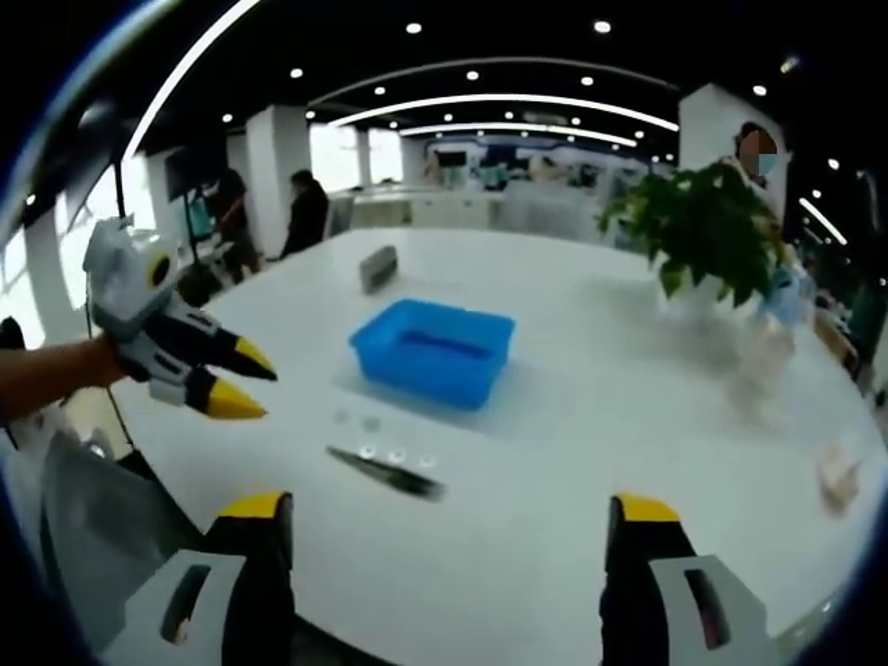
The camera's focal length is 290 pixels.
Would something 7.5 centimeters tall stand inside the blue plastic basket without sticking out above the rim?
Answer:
No.
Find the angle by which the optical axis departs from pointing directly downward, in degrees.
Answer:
58
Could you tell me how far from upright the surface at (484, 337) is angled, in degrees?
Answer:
11
